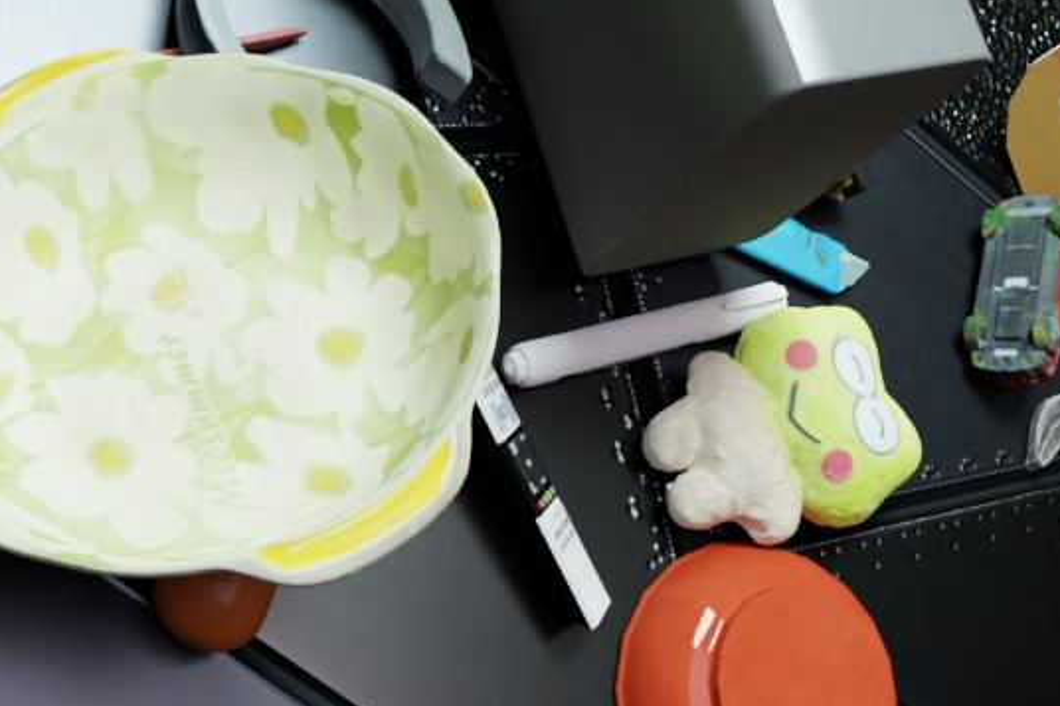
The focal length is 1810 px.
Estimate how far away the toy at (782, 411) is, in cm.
72.2
